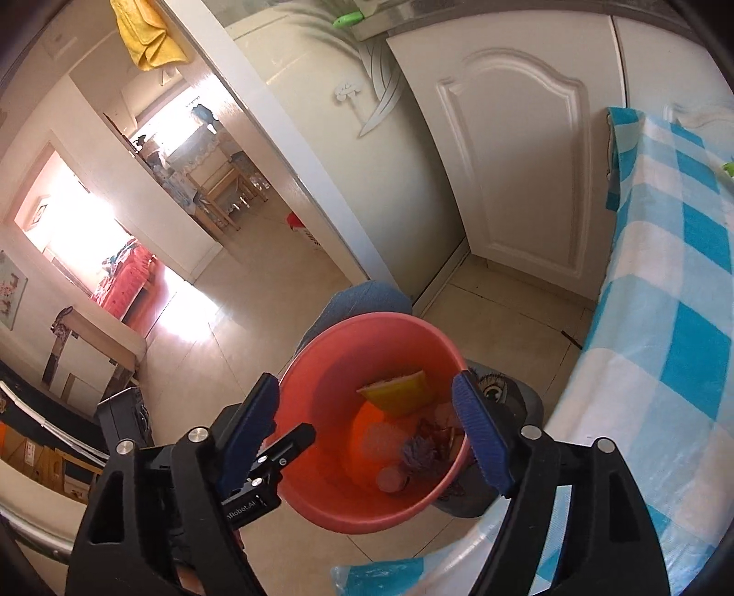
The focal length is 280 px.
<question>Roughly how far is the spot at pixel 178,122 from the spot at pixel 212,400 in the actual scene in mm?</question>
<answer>4018</answer>
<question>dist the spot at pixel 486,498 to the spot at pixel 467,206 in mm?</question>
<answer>622</answer>
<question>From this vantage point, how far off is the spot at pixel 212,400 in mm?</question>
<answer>1147</answer>
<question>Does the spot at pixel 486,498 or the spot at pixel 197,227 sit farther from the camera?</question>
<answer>spot at pixel 197,227</answer>
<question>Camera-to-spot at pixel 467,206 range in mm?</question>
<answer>640</answer>
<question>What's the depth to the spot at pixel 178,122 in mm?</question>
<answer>2734</answer>
